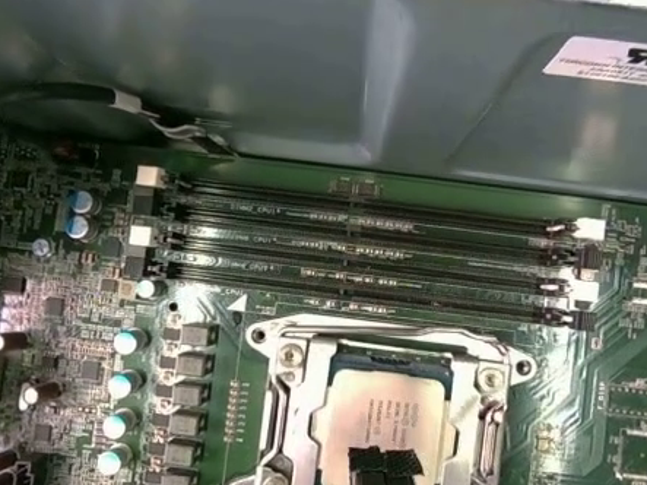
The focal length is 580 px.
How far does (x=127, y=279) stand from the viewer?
20.8 centimetres

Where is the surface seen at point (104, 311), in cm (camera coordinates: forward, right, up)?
(21.0, -7.9, -2.5)

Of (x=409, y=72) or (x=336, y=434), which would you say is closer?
(x=409, y=72)

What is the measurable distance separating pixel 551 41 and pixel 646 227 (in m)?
0.14

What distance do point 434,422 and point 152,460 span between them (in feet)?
0.33

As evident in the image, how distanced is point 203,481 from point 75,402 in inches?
2.13

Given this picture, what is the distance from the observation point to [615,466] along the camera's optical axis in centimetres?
19.8

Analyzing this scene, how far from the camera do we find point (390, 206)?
206mm

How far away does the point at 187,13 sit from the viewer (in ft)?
0.36

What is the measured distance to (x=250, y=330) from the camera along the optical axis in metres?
0.21

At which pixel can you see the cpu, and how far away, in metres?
[387, 414], 0.194 metres

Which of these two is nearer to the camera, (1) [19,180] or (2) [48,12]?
(2) [48,12]

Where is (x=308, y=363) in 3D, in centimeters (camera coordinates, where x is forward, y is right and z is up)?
(19.8, -0.5, -4.1)

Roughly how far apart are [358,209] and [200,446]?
0.10 meters

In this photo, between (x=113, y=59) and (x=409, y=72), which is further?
(x=113, y=59)

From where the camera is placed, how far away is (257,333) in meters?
0.21

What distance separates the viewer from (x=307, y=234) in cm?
20.7

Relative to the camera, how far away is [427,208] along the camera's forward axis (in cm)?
20.5
